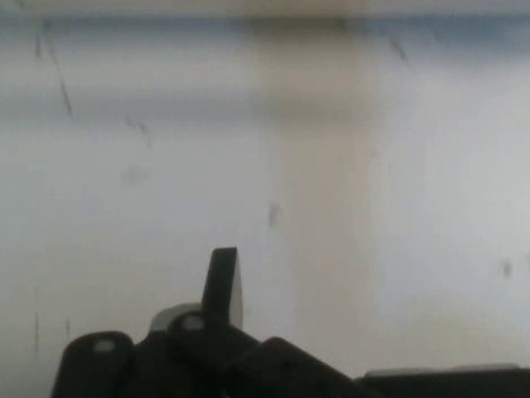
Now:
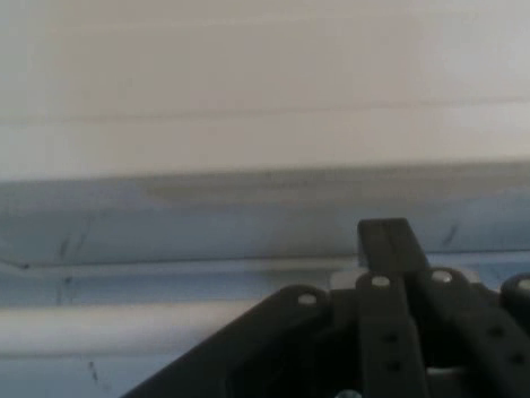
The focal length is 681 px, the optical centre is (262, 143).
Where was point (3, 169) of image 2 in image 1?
out of view
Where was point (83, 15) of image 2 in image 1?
out of view
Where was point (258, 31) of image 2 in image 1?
out of view
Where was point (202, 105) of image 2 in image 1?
out of view
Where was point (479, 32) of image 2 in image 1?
out of view
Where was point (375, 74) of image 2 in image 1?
out of view
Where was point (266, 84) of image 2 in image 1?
out of view
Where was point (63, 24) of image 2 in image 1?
out of view
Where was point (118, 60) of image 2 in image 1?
out of view
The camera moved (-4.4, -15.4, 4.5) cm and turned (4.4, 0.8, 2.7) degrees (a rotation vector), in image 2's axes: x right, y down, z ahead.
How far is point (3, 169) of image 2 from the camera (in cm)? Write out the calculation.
Same point in image 1: out of view, so can't triangulate
Depth by eye ≈ 22.7 cm
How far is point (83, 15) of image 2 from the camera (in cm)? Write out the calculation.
Same point in image 1: out of view, so can't triangulate
Depth by eye ≈ 24.9 cm
